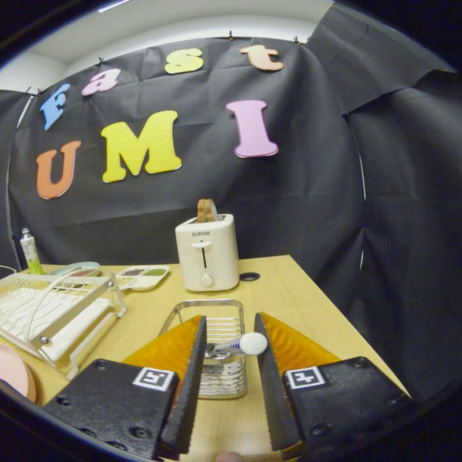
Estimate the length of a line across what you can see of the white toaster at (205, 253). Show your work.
True size ~ 12.3 cm
Edge pixels: (179, 257), (237, 250)
Size in the image = sqrt((237 - 179)**2 + (257 - 250)**2) = 58 px
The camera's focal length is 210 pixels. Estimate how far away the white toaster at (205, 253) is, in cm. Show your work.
Distance = focal length * true size / size in the image = 210 * 12.3 / 58 = 44.5 cm
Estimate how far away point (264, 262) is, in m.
0.598
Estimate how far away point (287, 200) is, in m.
0.746
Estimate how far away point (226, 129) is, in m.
0.693
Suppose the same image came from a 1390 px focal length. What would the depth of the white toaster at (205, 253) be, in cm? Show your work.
Distance = focal length * true size / size in the image = 1390 * 12.3 / 58 = 294.8 cm
